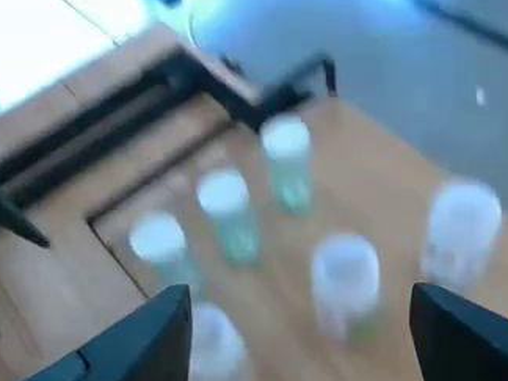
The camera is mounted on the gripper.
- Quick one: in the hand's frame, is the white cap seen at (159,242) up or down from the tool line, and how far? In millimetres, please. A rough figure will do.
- It's 46 mm down in the gripper's frame.
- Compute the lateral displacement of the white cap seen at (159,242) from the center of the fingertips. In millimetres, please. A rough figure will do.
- My estimate is 62 mm left.
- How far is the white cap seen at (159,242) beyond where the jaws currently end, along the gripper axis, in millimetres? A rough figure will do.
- The white cap seen at (159,242): 140 mm.
